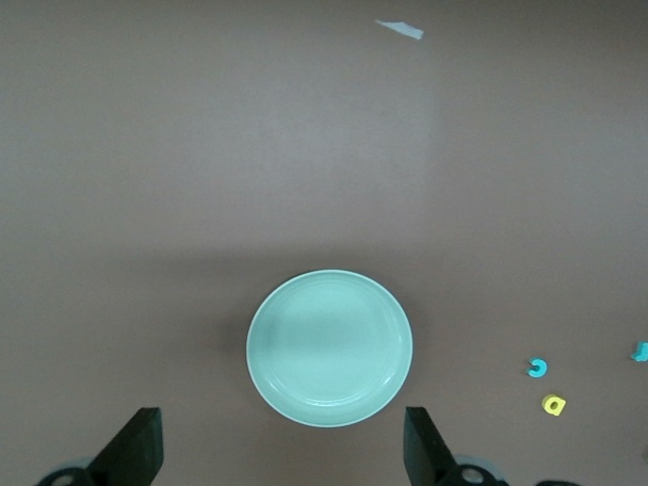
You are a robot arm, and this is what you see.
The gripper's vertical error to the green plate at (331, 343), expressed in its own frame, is 7.0 cm down.
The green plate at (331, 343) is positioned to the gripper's right.
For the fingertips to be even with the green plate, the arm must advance 34.1 cm.
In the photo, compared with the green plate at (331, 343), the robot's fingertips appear lower.
